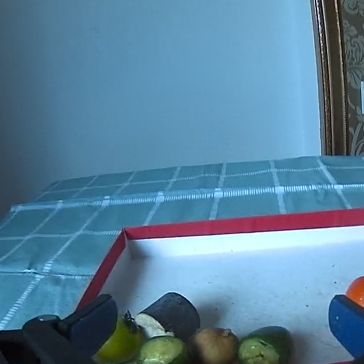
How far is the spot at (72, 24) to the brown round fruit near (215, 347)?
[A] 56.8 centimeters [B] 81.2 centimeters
[B] 81.2 centimeters
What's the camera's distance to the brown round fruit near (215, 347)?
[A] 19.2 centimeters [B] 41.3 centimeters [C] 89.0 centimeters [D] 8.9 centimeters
[A] 19.2 centimeters
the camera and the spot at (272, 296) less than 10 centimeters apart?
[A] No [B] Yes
[A] No
